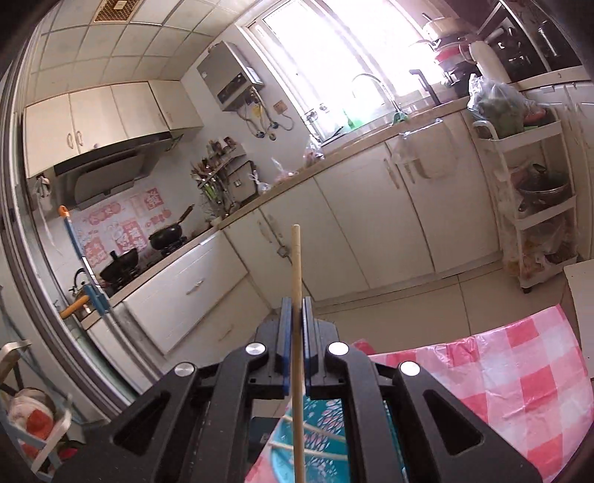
What's farther from the viewpoint: the spot at pixel 343,351 or the black pan at pixel 167,236? Tell me briefly. The black pan at pixel 167,236.
Taking the spot at pixel 359,76 as the closer one, how much farther is the spot at pixel 131,204 in centimetres? A rough figure will do. Tell me briefly. Depth difference is 35 cm.
Where along the depth axis is the spot at pixel 342,320, counting from the camera in centimetres? A rough figure will do. Tell me briefly. It's roughly 121 cm from the lens.
Depth to the spot at pixel 397,78, please. In centimetres, please. A rough figure will do. Tell me briefly. About 107 cm from the camera.
